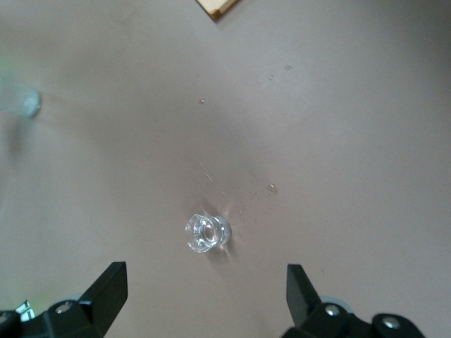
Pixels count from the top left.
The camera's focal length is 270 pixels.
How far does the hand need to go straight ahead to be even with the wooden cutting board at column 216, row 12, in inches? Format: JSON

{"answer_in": 13.1}

